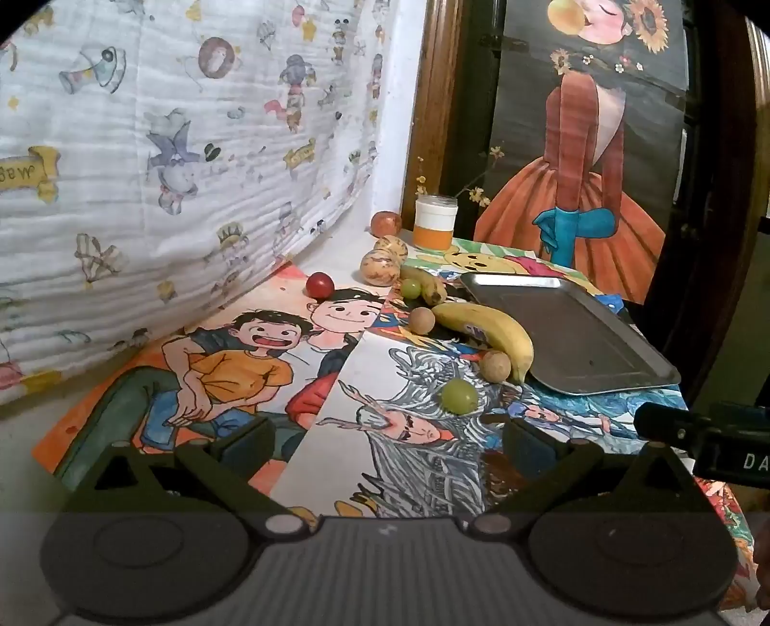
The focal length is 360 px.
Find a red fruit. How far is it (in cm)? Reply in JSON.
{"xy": [319, 285], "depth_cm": 39.5}
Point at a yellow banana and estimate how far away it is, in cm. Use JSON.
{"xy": [487, 324], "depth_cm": 31.5}
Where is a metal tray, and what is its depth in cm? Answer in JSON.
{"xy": [586, 350], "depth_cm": 36.6}
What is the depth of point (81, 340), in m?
0.157
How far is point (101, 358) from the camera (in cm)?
18.0
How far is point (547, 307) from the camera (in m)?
0.467
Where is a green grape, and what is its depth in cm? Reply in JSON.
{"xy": [458, 394], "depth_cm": 24.1}
